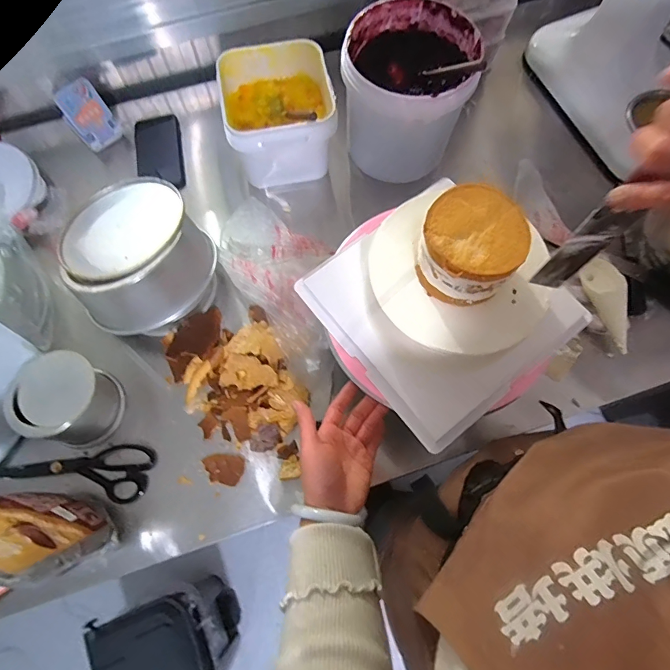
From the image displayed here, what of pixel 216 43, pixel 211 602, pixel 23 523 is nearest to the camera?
pixel 23 523

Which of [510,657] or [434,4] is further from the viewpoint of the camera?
[434,4]

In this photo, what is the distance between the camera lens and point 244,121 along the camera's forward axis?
0.73 m

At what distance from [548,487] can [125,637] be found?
97.9 cm

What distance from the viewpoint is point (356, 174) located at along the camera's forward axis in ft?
2.56

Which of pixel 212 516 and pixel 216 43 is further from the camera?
pixel 216 43

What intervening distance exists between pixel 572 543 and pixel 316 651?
9.07 inches

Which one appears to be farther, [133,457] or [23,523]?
[133,457]

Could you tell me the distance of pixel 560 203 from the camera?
0.78 meters

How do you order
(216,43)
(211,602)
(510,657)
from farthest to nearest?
1. (211,602)
2. (216,43)
3. (510,657)

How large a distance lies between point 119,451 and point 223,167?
2.379 feet

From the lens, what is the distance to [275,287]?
2.164 ft

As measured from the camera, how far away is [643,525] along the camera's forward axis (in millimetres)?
265

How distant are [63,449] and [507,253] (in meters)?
0.64

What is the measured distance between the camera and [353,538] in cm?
43.4

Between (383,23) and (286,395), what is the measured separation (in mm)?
587

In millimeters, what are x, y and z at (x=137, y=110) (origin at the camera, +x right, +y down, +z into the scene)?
(-391, -445, 860)

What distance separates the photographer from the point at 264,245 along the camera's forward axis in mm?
713

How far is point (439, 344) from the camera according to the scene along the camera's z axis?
449 millimetres

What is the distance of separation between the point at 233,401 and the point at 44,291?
0.34m

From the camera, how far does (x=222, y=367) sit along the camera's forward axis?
639 millimetres

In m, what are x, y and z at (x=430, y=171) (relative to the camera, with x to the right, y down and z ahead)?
(0.172, -0.297, 0.790)

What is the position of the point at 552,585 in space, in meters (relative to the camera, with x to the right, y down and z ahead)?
(0.126, 0.145, 0.251)
